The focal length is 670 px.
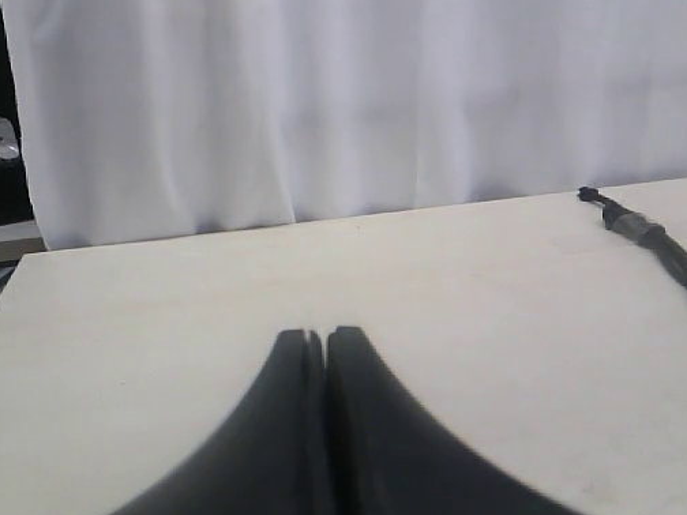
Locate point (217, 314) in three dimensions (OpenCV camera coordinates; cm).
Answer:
(-10.3, 4.6, 54.5)

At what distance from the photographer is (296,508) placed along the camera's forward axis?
2.50 inches

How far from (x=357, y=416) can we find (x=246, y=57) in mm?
563

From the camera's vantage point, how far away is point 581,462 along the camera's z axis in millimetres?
396

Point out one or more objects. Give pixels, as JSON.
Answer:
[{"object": "cord", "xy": [683, 260]}]

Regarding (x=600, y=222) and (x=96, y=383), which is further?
(x=600, y=222)

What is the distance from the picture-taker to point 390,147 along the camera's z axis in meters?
0.68

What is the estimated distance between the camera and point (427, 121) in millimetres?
678

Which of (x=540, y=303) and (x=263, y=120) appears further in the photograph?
(x=263, y=120)

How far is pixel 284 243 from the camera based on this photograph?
2.151ft

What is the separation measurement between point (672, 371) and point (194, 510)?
1.537 feet

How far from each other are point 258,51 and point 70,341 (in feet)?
0.98

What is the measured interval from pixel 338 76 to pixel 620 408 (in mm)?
383

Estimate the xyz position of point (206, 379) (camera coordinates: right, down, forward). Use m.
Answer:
(-0.096, 0.085, 0.470)

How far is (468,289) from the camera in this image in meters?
0.57

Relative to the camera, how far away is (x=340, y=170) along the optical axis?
2.250 feet

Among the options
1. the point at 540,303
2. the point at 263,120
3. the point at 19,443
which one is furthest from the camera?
the point at 263,120

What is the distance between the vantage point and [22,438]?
0.42 meters
